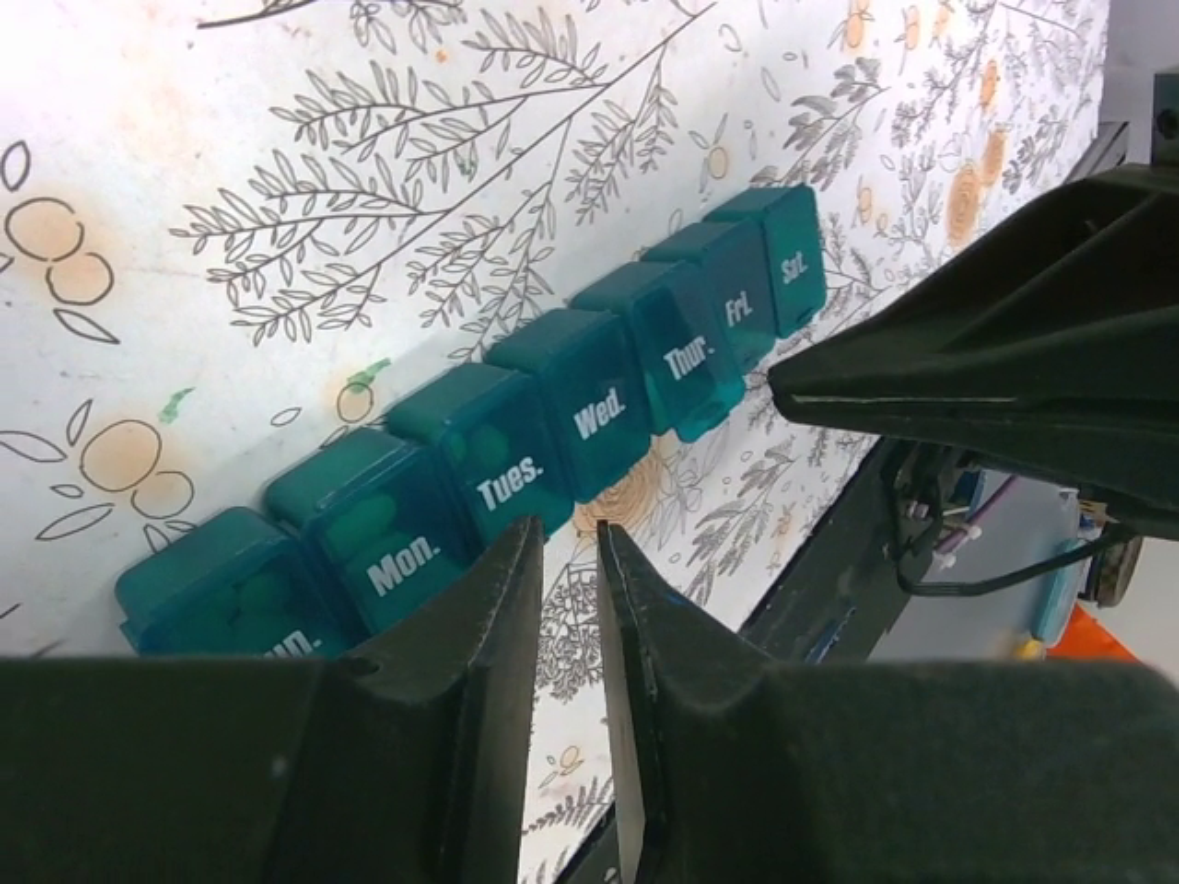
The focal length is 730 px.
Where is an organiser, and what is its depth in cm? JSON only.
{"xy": [371, 501], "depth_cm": 13.0}
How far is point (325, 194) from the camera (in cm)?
13.4
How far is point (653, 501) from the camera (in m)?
0.228
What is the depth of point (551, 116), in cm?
16.7
